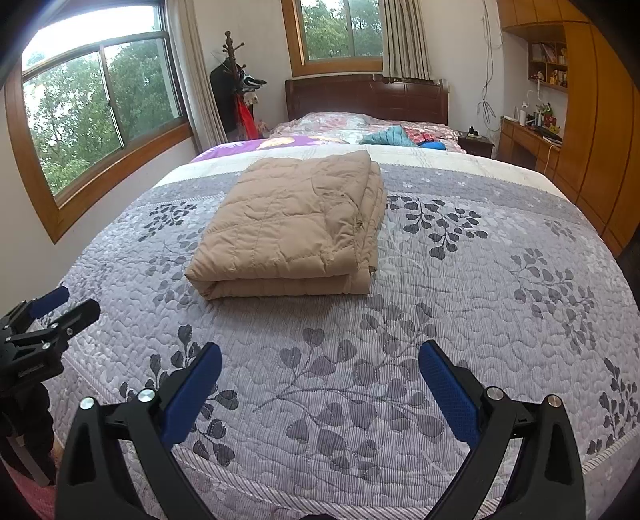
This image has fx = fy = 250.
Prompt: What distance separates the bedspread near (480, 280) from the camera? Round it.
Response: 27 centimetres

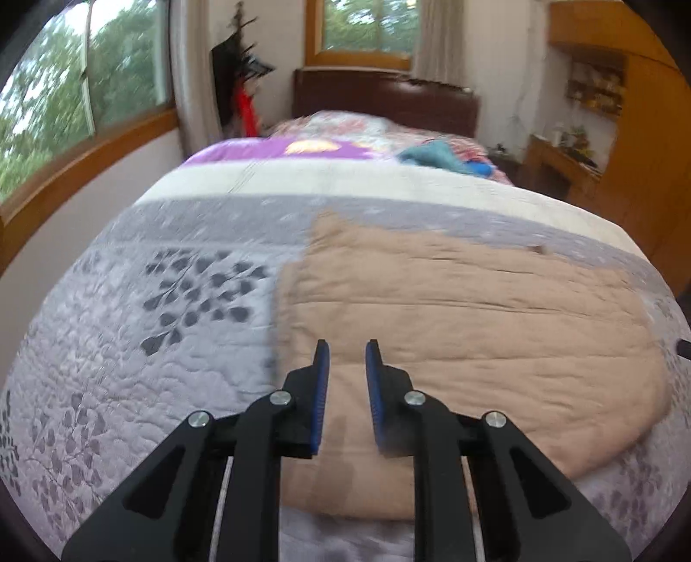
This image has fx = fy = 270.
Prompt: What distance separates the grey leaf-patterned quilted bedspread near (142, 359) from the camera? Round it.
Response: 20 centimetres

